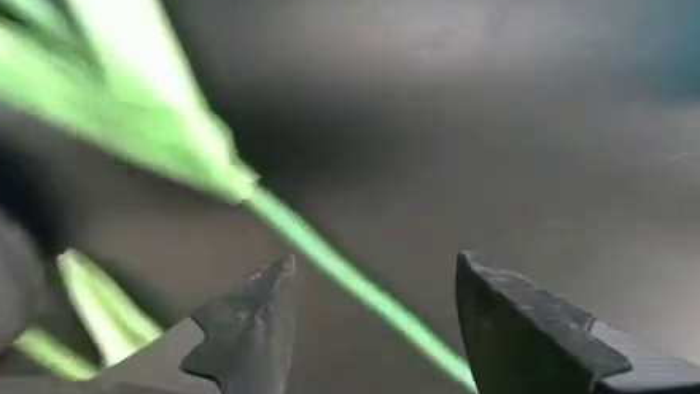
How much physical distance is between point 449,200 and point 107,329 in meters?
0.109

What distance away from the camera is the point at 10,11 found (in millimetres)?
117

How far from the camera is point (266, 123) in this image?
14.1 centimetres

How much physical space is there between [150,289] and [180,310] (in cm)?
1.1

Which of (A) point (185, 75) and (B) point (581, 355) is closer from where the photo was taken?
(B) point (581, 355)

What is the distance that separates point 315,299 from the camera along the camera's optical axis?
0.165m

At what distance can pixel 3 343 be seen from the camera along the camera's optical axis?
14.0 cm

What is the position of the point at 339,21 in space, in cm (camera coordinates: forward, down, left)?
(13.7, -4.7, 0.3)

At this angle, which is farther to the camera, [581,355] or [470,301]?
[470,301]

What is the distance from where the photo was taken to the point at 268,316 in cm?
7.5

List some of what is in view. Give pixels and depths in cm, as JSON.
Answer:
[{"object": "thin green stem", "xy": [355, 285], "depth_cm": 16.6}]

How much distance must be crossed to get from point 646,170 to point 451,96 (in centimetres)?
8.0

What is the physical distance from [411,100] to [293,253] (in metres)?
0.057

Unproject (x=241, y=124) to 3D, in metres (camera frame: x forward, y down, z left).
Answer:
(0.140, -0.020, 0.030)

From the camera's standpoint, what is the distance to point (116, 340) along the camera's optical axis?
0.479 ft

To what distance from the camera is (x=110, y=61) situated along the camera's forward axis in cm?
12.4

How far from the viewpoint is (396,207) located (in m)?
0.161

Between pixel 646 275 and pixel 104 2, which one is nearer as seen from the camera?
pixel 104 2
